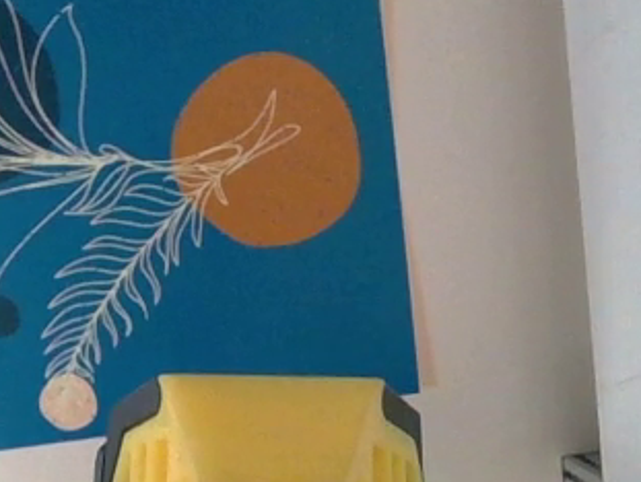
Question: Quick one: depth of the spot at pixel (176,174), in inches? Digits only.
Answer: 27

Question: Quick one: depth of the spot at pixel (50,244), in inches? Digits only.
Answer: 26

Question: Quick one: depth of the spot at pixel (172,262), in inches? Digits only.
Answer: 27

Question: Quick one: depth of the spot at pixel (613,56), in inches? Digits only.
Answer: 24

Question: Quick one: depth of the spot at pixel (240,40), in inches? Digits only.
Answer: 27

Question: Quick one: depth of the spot at pixel (450,89), in inches? Digits only.
Answer: 28

Question: How far is the spot at pixel (180,322) from where the picture was taken, in inches? Digits only.
Answer: 27

